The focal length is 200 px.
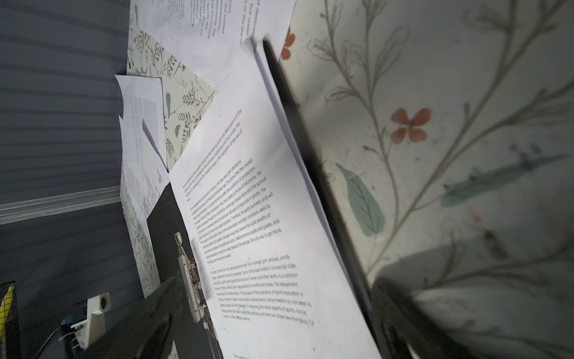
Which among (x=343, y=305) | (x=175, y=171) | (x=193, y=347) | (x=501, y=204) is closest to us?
(x=501, y=204)

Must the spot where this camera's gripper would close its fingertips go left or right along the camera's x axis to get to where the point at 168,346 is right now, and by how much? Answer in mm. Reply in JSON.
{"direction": "left", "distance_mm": 43}

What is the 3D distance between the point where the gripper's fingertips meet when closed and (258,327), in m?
0.108

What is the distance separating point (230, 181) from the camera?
0.572ft

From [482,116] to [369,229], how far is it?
0.055m

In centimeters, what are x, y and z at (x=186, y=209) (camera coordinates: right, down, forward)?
(-11.7, 4.1, 26.2)

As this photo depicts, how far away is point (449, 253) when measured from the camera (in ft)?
0.239

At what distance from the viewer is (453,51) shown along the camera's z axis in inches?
2.55

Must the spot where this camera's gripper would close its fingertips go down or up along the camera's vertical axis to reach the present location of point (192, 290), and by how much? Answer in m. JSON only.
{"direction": "down", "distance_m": 0.084}

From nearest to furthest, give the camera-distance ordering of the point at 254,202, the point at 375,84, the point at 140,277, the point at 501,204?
the point at 501,204
the point at 375,84
the point at 254,202
the point at 140,277

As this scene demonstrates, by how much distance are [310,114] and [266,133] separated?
0.121 ft

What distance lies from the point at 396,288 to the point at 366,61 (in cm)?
9.2

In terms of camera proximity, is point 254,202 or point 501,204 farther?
point 254,202

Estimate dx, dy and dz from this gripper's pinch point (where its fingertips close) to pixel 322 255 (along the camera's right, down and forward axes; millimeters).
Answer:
(27, -8, 19)

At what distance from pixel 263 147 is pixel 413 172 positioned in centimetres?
8.8

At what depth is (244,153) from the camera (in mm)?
154

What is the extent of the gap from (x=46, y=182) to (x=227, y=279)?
815mm

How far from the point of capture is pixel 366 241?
94mm

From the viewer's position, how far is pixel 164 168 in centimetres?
31.0

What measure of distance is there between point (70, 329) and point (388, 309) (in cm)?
53.0

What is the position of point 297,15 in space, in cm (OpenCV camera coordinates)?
(1.1, -7.7, 10.4)

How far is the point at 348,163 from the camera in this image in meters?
0.096

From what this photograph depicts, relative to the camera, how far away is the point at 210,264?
23.0cm

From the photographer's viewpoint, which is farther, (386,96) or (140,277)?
(140,277)

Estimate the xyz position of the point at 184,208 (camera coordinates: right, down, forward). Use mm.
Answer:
(-121, 42, 266)

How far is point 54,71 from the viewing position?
1.302 ft

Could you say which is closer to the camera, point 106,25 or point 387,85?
point 387,85
